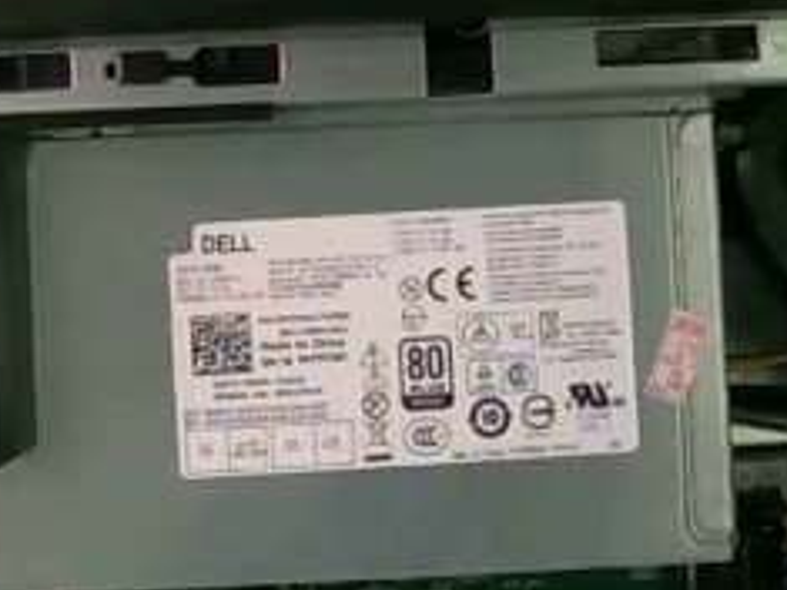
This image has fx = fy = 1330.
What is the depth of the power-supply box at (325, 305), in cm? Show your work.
Physical span ≈ 7.5 cm
Edges: (318, 125), (338, 577)
Span in pixels = √((338 - 318)² + (577 - 125)²) = 452 px
Depth = focal length × physical span / span in pixels = 1330 × 7.5 / 452 = 22.1 cm
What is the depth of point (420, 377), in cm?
22.2
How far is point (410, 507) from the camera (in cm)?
22.1
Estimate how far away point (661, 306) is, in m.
0.22
